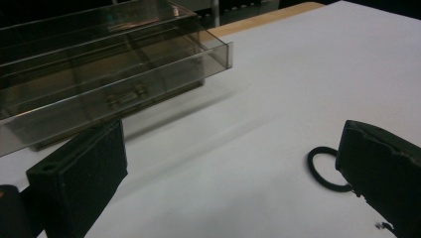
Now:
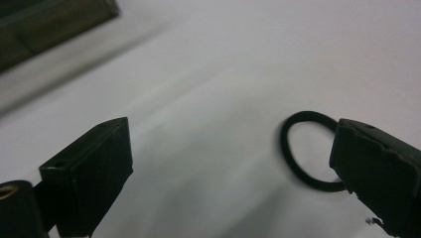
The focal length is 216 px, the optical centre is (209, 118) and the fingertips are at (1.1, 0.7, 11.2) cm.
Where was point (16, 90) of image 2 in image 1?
[144, 122]
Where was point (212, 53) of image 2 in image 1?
[263, 110]
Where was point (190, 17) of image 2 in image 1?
[247, 88]
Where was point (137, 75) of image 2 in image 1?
[216, 120]
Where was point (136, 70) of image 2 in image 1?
[215, 117]
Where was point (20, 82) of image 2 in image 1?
[145, 118]
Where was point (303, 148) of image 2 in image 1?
[323, 168]
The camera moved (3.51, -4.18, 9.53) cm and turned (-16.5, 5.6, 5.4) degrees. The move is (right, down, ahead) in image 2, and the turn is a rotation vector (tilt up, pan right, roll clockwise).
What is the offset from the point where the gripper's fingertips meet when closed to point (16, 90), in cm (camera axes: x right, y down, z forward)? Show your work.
In image 1: (144, 122)
Lens distortion: small
Without the rotation = (144, 122) rotated by (16.5, -5.6, -5.4) degrees = (115, 65)
Parallax in x = 115 − 16 = 99 px
Pixels from centre = 115 − 209 = -94 px
Depth = (focal length × move right − pixels from centre × move ahead) / parallax = (216 × 3.51 − (-94) × 9.53) / 99 = (758.16 − (-895.82)) / 99 = 1653.98 / 99 = 16.7 cm
Right of the camera ≈ -15.1 cm
Down from the camera ≈ -2.2 cm
Offset = (right, down, depth) − fingertips = (-15.1, -2.2, 16.7) − (1.1, 0.7, 11.2) = (-16.2, -2.9, 5.5) cm
Between the fingers? no
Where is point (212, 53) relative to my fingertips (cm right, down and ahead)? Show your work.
In image 1: (263, 110)
Lens distortion: small
Without the rotation = (263, 110) rotated by (16.5, -5.6, -5.4) degrees = (239, 42)
Parallax in x = 239 − 212 = 27 px
Pixels from centre = 239 − 209 = 30 px
Depth = (focal length × move right − pixels from centre × move ahead) / parallax = (216 × 3.51 − 30 × 9.53) / 27 = (758.16 − 285.9) / 27 = 472.26 / 27 = 17.5 cm
Right of the camera = (x − centre x) × depth / focal length = (212 − 209) × 17.5 / 216 = 0.2 cm
Down from the camera = (y − centre y) × depth / focal length = (53 − 118) × 17.5 / 216 = -5.3 cm
Offset = (right, down, depth) − fingertips = (0.2, -5.3, 17.5) − (1.1, 0.7, 11.2) = (-0.9, -6.0, 6.3) cm
Between the fingers? no
